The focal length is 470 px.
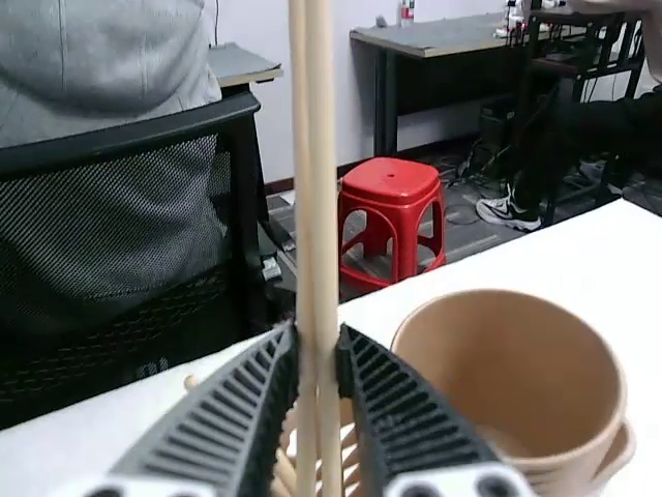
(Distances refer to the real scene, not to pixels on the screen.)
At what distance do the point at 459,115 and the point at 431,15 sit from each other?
19.92 inches

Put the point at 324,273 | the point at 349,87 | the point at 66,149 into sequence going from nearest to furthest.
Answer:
the point at 324,273
the point at 66,149
the point at 349,87

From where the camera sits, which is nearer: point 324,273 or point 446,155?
point 324,273

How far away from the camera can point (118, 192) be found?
0.480 meters

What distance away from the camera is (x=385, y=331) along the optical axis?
0.432 metres

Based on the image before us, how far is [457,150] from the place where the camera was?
251.7cm

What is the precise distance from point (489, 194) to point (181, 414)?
220.5 cm

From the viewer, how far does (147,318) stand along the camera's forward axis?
0.640 meters

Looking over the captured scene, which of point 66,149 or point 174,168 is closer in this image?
point 66,149

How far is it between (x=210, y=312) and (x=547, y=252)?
467 millimetres

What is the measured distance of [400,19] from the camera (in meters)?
2.089

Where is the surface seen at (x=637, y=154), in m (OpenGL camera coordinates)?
(1.103, 0.337, -1.690)

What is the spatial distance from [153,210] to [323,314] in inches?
17.56

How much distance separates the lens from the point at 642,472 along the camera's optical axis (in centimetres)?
30.9

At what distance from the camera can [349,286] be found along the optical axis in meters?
1.536

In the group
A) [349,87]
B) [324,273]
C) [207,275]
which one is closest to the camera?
[324,273]

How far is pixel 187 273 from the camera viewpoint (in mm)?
629

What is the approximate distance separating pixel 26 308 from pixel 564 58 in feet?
6.196

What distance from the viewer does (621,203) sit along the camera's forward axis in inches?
24.01

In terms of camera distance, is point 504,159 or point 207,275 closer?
point 207,275

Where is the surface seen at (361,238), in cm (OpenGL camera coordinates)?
(10.5, 3.4, -165.1)

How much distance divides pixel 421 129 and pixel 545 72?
0.660 m

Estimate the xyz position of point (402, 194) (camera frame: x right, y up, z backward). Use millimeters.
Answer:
(199, 151, -1307)
